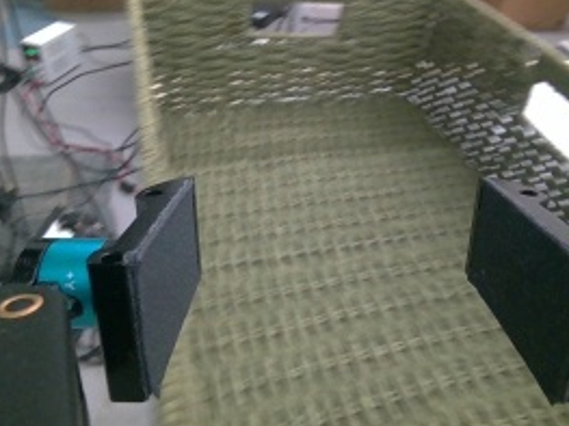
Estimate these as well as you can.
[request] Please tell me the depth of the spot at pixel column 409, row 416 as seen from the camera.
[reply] around 9.2 inches
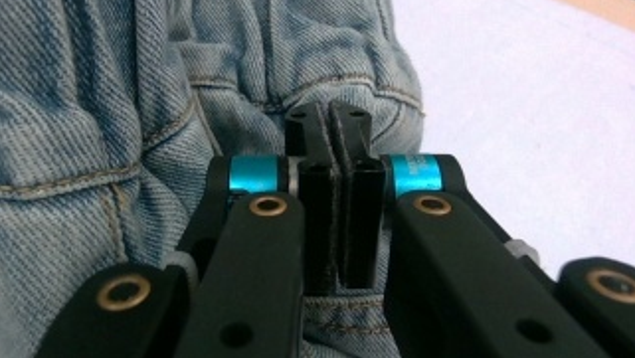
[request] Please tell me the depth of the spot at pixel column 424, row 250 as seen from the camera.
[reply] around 2.7 inches
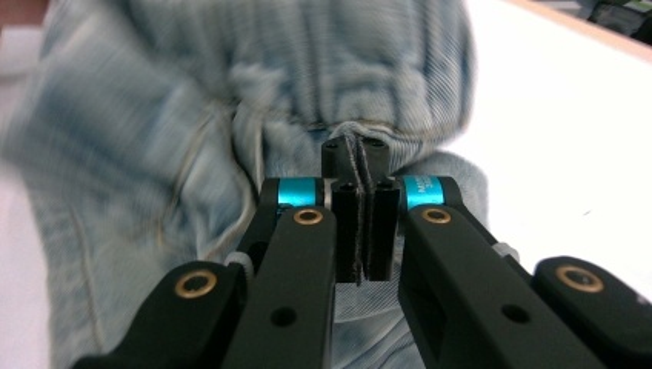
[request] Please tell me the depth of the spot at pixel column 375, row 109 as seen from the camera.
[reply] around 5.8 inches
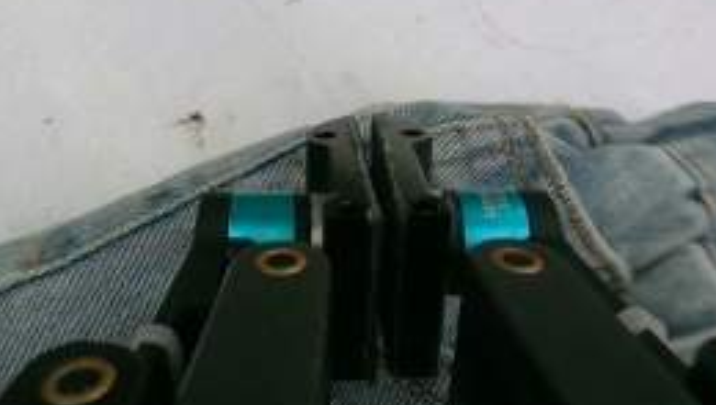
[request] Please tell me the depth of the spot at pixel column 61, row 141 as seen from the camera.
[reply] around 6.7 inches
